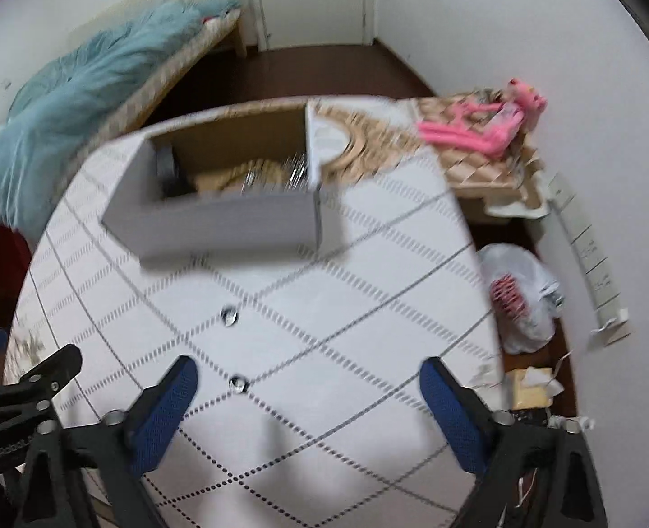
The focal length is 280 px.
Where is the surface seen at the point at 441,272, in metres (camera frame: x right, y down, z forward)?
(0.099, 0.006, 0.220)

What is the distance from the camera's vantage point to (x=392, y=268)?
22.2cm

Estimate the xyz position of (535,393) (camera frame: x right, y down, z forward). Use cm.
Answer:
(49.9, 28.6, 45.5)

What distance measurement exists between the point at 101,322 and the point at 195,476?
6.58 inches

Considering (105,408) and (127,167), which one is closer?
(105,408)

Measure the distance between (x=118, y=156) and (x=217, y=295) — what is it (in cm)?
34.1

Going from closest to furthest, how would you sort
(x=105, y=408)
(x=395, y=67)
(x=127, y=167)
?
(x=105, y=408) → (x=127, y=167) → (x=395, y=67)

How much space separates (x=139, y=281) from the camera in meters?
0.22

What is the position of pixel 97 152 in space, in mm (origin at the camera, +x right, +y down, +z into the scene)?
(-419, -220, 360)

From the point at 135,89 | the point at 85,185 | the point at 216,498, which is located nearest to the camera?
the point at 216,498

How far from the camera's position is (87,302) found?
20.9 centimetres

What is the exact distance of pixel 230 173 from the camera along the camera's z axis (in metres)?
0.28

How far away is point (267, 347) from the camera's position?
19.1 cm

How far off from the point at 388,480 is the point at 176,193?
0.29 metres

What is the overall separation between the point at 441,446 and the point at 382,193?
0.23m

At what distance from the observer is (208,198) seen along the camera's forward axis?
0.17m

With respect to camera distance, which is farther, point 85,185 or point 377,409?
point 85,185

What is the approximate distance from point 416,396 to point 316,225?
0.14 meters

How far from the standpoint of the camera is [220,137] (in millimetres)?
251

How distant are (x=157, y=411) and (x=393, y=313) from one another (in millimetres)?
172

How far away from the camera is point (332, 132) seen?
320 millimetres

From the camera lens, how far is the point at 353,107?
1.166 feet
